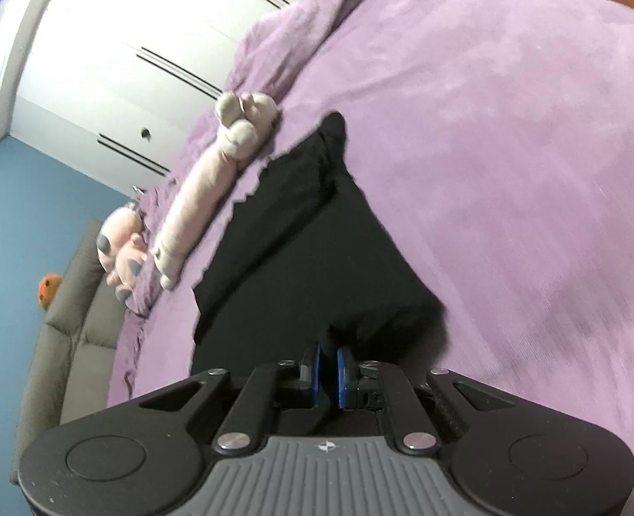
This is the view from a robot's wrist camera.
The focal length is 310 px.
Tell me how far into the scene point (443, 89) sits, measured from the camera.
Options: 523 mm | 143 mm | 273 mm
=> 273 mm
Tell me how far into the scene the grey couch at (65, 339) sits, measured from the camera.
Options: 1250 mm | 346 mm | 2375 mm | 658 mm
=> 1250 mm
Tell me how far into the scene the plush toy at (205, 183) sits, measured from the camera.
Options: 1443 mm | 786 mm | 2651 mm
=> 786 mm
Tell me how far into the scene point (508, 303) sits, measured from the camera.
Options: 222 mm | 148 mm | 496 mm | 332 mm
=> 148 mm
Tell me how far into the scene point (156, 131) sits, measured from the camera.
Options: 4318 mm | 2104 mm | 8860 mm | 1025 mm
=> 2104 mm
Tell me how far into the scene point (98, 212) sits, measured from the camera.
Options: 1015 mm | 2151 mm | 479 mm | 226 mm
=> 2151 mm
